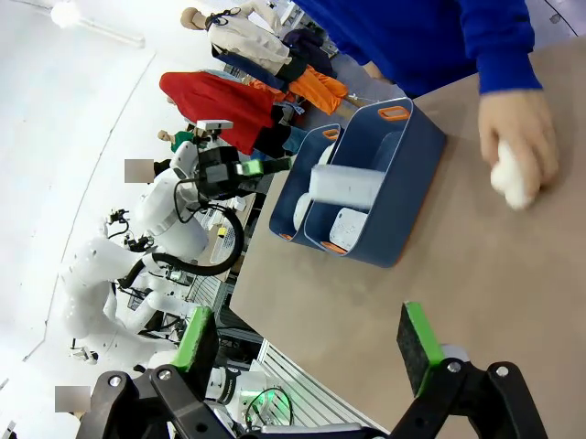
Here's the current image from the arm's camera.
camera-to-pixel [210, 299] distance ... 201 cm
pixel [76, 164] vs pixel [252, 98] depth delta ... 149 cm
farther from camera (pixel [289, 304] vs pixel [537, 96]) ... pixel [289, 304]
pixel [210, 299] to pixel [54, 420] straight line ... 367 cm
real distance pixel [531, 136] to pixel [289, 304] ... 63 cm
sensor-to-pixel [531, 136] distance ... 29 cm
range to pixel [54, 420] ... 309 cm
